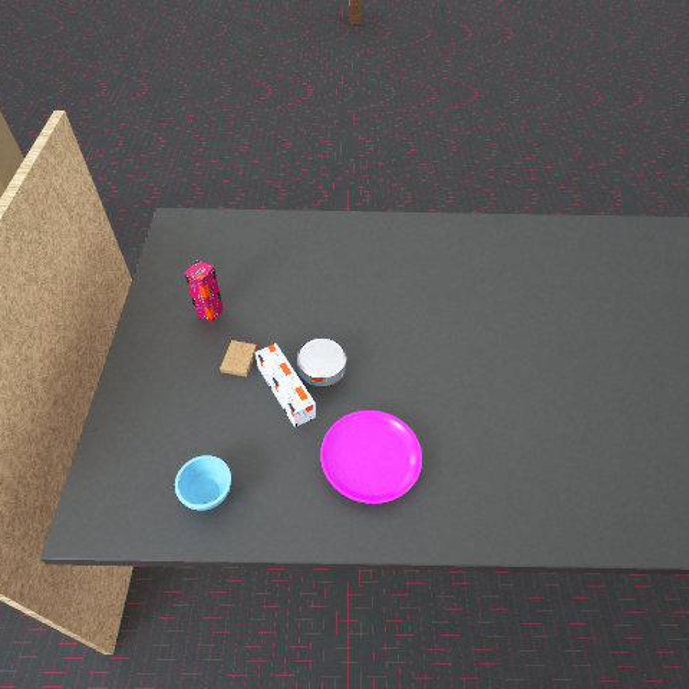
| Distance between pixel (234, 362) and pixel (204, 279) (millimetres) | 153 |
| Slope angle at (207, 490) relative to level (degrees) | 0 |
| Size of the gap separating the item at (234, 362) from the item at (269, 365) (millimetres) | 13 |
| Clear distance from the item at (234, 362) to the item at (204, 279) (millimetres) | 67 |
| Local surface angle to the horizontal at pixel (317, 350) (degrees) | 0 |
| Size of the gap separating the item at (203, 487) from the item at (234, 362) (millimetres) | 176 |
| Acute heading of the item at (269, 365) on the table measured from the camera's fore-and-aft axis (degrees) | 33 |
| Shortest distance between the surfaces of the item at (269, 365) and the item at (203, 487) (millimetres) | 128 |
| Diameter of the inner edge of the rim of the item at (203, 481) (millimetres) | 71 |
